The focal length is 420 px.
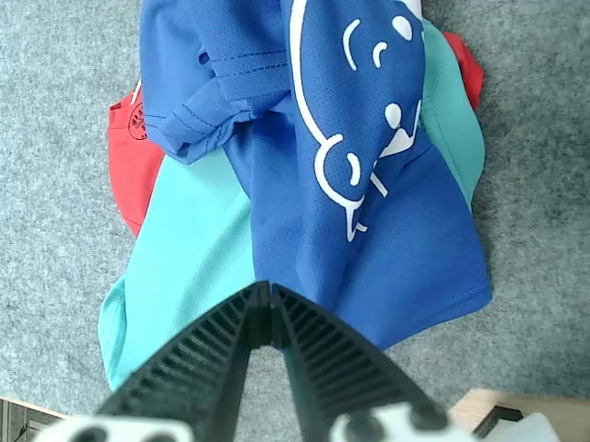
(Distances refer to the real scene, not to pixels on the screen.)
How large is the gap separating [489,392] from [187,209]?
0.21 metres

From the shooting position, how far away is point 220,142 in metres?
0.21

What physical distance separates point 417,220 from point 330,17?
100 millimetres

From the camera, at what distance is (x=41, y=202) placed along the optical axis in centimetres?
35.0

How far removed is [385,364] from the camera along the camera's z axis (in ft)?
0.30

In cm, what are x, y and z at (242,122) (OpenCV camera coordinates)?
(-2.5, -4.8, 20.1)

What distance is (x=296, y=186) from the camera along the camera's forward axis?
18.7 cm

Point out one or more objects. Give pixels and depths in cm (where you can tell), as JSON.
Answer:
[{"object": "blue shirt", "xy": [369, 184]}, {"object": "teal shirt", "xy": [184, 249], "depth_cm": 24.5}, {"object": "red shirt", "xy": [134, 175], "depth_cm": 29.6}]

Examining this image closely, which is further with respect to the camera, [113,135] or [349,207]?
[113,135]

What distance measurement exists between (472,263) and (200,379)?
0.565 feet

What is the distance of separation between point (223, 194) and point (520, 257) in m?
0.17

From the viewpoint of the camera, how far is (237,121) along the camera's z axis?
0.20 m

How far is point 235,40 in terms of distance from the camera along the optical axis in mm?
163

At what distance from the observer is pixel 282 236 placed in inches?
7.38

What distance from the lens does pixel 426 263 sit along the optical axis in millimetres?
208

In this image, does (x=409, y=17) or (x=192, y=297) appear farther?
(x=192, y=297)

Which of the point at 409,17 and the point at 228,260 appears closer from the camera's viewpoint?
the point at 409,17

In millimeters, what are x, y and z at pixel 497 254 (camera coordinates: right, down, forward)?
(118, 19, 241)
